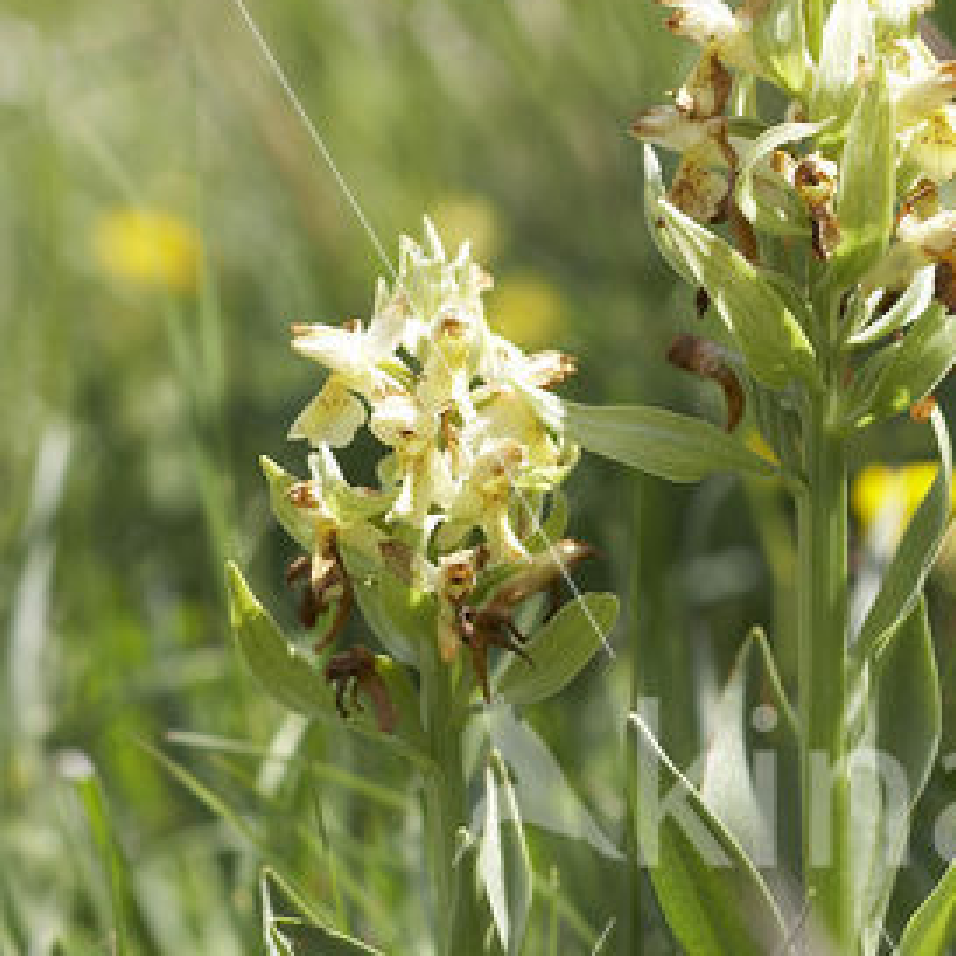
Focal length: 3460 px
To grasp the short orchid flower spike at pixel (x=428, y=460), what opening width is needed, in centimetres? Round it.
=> Just about 3 centimetres.
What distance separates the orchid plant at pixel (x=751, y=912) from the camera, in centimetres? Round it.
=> I'd say 37 centimetres.
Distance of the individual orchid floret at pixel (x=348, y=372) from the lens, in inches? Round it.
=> 15 inches from the camera.
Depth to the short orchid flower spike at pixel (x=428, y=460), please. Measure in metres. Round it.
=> Depth: 0.38 metres.
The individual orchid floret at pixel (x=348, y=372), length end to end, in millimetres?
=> around 18 millimetres
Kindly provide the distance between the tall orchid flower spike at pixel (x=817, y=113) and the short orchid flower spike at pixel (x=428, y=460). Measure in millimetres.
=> 56 millimetres
